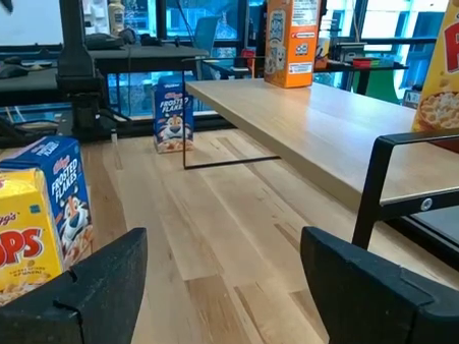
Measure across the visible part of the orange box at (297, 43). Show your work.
True size ≈ 7.2 cm
Endpoints: (266, 42), (315, 44)
Size in pixels = sqrt((315 - 266)^2 + (44 - 42)^2) = 49 px
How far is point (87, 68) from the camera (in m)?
0.64
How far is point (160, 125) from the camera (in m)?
0.63
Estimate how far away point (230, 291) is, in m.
0.32
